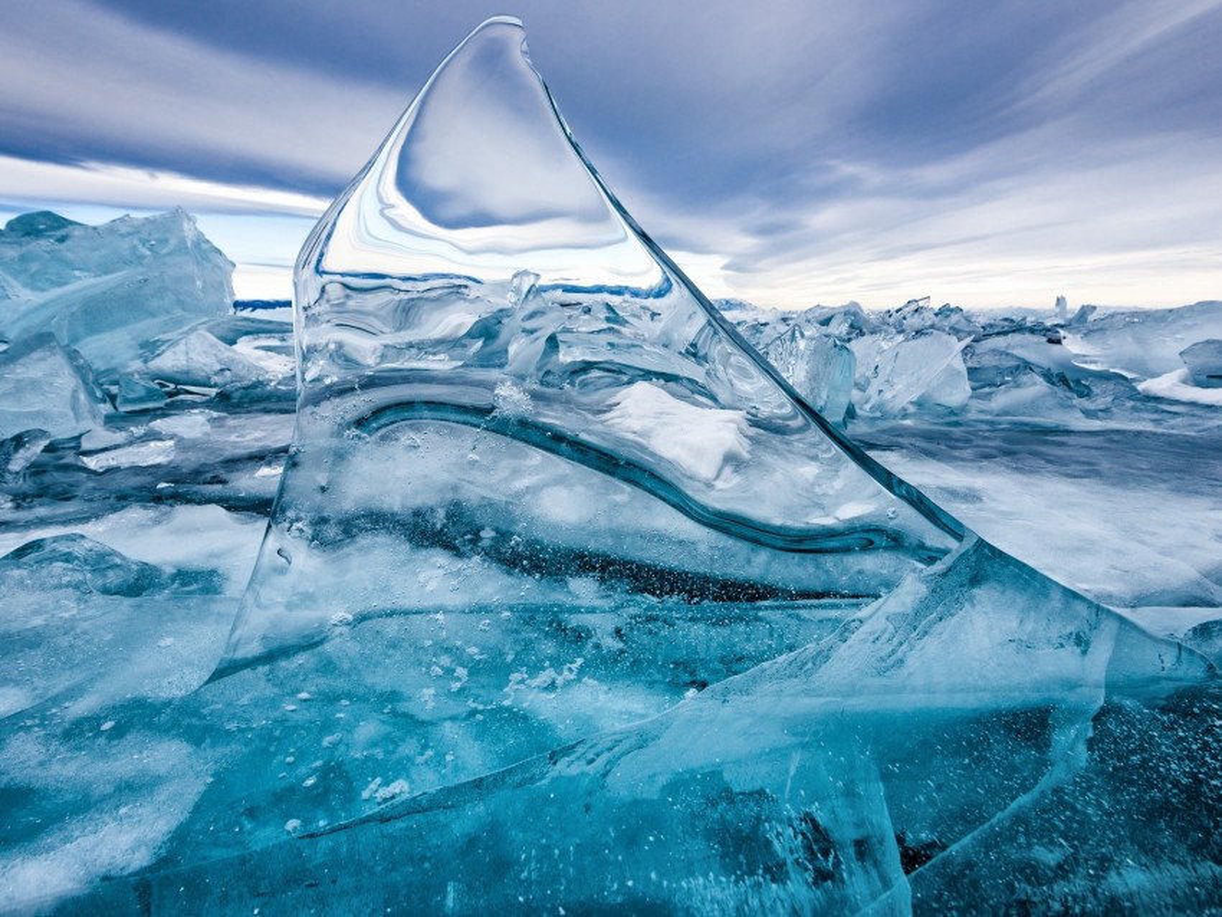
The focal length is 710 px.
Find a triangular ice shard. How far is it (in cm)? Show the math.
Location: (542, 398)
Edges: (301, 255), (876, 594)
Apparent size = sqrt((876 - 301)**2 + (594 - 255)**2) = 667 px
True size ~ 70.0 cm
Distance from the camera = focal length * true size / apparent size = 710 * 70.0 / 667 = 74.5 cm
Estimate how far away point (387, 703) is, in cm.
56.6
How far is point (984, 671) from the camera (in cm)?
57.7
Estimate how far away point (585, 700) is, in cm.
56.8
